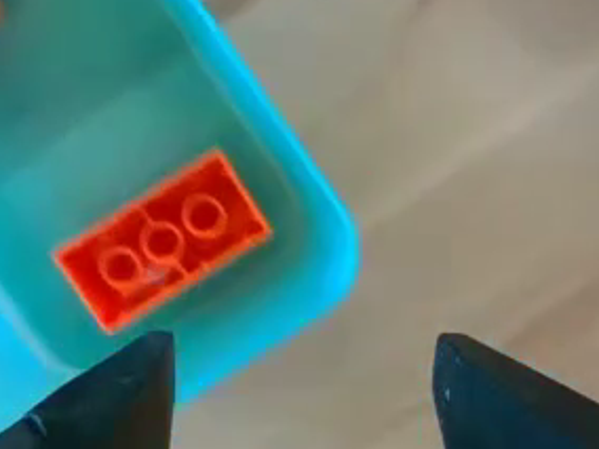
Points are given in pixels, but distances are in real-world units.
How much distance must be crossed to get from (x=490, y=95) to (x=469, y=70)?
1.1 centimetres

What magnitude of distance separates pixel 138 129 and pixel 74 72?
1.13 inches

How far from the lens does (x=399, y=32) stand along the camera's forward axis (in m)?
0.237

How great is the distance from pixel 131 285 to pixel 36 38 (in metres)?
0.090

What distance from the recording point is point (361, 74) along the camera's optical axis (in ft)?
0.781

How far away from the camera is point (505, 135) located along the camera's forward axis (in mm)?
244

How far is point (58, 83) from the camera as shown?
0.232 metres

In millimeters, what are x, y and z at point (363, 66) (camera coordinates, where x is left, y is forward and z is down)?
(-22, 238, -54)

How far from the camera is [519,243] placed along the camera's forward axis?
249mm

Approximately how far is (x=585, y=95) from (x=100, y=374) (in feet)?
0.689

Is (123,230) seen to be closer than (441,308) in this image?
Yes

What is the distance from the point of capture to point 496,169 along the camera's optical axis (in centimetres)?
24.5

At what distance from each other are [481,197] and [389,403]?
0.083 metres

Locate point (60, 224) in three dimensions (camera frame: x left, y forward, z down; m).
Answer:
(0.085, 0.238, 0.000)

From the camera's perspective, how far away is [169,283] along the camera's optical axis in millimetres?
224

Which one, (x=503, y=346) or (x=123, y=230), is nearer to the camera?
(x=123, y=230)

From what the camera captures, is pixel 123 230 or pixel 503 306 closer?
pixel 123 230

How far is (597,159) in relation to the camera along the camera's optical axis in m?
0.247

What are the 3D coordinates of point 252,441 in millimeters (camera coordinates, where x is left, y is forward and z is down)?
(18, 254, 82)

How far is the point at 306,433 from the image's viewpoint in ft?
0.836

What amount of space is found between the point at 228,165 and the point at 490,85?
9.4cm
